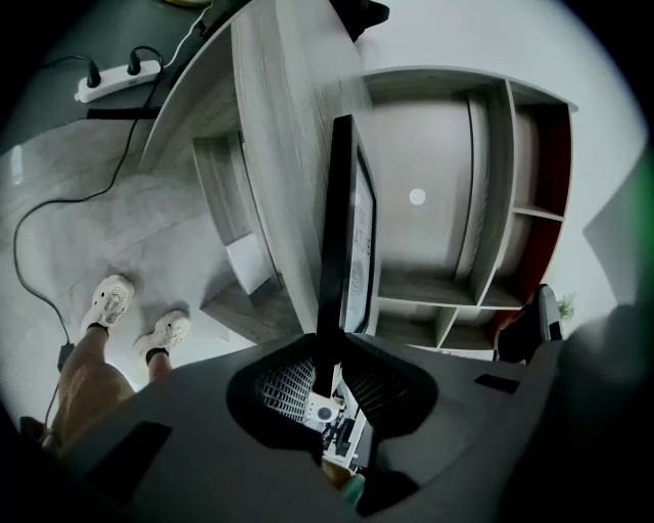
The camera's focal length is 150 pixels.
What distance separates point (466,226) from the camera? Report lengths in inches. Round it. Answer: Roughly 15 inches.
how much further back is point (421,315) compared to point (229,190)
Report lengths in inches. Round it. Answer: Roughly 8 inches.
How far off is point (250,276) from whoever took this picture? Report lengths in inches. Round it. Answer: Roughly 19 inches.
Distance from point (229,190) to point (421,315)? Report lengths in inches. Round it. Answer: Roughly 35 inches.
